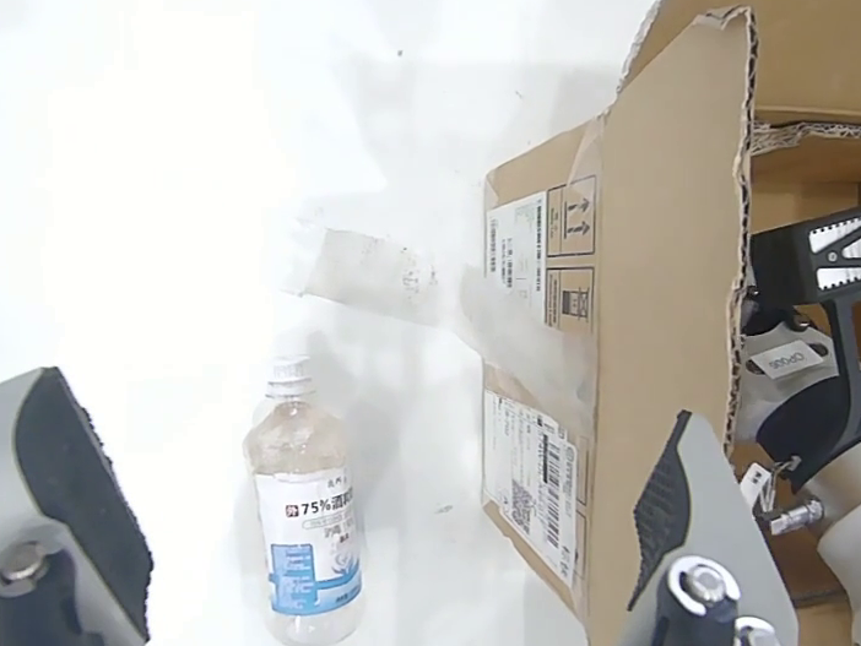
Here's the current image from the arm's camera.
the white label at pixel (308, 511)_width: 2.2 inches
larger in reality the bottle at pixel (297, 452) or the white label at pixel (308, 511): the bottle
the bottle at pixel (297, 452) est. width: 2.2 inches
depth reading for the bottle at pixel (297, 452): 13.8 inches
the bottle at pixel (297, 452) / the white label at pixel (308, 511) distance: 1.4 inches
